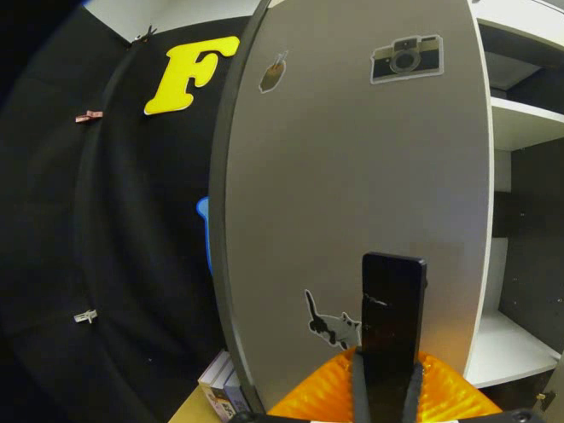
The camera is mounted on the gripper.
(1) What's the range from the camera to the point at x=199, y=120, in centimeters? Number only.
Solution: 18.9
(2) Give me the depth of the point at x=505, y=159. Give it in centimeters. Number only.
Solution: 13.3
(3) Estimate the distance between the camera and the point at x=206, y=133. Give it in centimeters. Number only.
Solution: 18.8
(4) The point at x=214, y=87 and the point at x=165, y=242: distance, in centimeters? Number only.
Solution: 13.1
